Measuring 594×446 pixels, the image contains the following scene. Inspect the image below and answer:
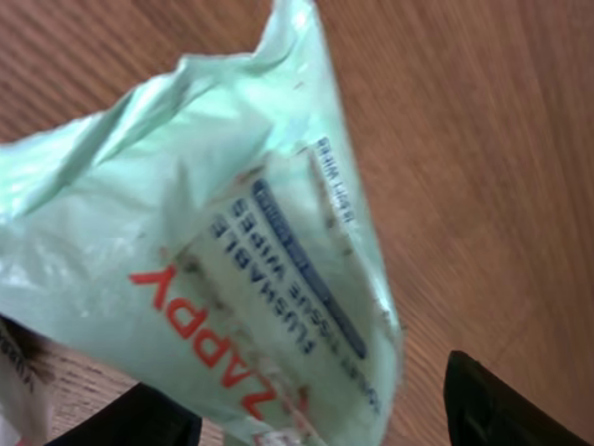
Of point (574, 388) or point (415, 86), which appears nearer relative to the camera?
point (415, 86)

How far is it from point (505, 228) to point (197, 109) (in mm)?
151

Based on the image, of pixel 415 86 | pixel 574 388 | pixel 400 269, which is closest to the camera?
pixel 415 86

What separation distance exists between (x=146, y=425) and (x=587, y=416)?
435 mm

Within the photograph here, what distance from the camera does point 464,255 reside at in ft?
0.560

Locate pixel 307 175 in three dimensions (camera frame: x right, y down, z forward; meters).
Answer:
(0.003, -0.013, 0.106)

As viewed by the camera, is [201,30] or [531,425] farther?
[201,30]

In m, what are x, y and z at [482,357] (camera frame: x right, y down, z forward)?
(0.100, 0.072, 0.209)

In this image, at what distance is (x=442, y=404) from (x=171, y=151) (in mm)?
189

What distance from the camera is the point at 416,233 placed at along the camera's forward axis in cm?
15.1

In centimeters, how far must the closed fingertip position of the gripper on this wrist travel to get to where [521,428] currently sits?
4.6

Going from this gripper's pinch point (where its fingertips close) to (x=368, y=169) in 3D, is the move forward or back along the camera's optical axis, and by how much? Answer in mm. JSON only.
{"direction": "forward", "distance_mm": 34}

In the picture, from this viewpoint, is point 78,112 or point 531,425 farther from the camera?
point 78,112

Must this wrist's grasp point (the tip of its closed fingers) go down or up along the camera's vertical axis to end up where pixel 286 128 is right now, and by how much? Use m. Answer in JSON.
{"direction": "up", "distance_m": 0.059}

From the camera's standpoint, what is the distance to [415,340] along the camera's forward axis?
173 mm

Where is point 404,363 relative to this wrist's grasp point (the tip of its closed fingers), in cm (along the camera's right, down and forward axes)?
(4.0, 2.7, 7.8)

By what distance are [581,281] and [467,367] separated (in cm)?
22.4

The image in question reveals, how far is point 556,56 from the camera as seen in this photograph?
15.9 cm

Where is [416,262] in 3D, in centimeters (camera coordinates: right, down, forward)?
(4.8, 1.5, 15.6)

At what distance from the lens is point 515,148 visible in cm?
16.5

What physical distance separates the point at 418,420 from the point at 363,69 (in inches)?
6.69

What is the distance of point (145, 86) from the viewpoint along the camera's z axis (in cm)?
8.9

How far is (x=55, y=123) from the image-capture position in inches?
3.35

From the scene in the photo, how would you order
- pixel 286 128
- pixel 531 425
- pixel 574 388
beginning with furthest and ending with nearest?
pixel 574 388 → pixel 286 128 → pixel 531 425

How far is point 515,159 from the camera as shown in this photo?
16.7 cm

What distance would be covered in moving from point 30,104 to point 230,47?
4.4 cm

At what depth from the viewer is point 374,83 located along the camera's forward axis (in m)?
0.120
